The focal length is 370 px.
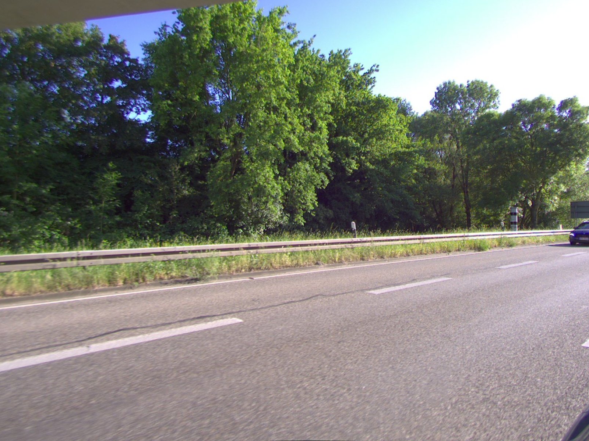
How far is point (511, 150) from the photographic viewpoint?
2950 cm

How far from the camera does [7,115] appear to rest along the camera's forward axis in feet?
59.4

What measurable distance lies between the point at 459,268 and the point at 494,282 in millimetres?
2242

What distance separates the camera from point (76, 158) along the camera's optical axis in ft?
70.9

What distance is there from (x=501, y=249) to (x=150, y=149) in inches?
962

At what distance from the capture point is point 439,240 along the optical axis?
15.2 meters

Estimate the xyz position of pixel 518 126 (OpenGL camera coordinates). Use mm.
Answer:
(20277, 8203, -32024)

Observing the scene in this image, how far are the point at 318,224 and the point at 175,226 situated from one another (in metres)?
9.51

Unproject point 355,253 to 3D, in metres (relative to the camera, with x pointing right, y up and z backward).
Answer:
(2.04, -1.05, -12.06)

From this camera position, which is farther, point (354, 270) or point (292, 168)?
point (292, 168)

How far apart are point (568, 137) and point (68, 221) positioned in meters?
34.2

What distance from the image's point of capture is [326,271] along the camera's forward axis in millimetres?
10005

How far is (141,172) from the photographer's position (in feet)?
71.3

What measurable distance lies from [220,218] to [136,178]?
5621 mm

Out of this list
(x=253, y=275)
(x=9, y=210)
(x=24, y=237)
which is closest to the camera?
(x=253, y=275)

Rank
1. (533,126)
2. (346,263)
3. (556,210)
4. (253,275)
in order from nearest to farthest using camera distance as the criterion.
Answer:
(253,275) < (346,263) < (533,126) < (556,210)

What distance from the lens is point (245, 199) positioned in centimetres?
2097

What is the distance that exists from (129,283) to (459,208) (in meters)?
53.8

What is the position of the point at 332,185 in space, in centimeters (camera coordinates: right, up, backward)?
(307, 267, -2893)

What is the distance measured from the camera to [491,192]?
31.7m

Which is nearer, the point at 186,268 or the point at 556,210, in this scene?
the point at 186,268

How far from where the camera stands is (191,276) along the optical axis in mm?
8740
